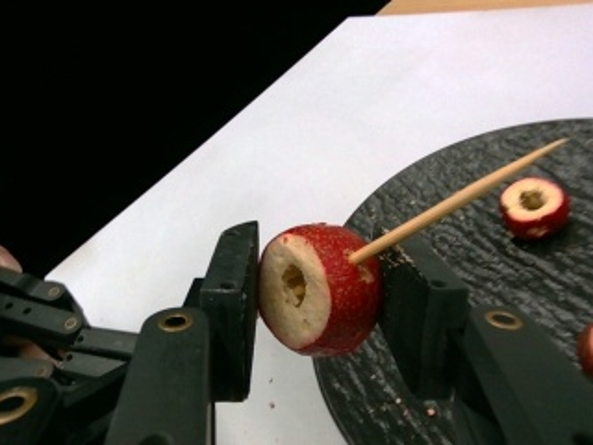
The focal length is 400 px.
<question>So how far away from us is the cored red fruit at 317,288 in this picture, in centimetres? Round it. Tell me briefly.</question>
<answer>Depth: 8 centimetres.</answer>
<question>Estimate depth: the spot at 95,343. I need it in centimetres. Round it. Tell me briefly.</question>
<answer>Maybe 16 centimetres.</answer>
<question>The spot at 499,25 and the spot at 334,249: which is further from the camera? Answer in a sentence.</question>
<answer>The spot at 499,25, it's more distant.</answer>
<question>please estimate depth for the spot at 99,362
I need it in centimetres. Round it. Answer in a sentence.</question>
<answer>That's 16 centimetres.</answer>
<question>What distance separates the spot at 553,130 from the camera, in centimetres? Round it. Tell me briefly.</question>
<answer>Estimated at 22 centimetres.</answer>
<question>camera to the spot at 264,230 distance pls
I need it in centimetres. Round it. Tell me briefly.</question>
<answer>About 32 centimetres from the camera.</answer>
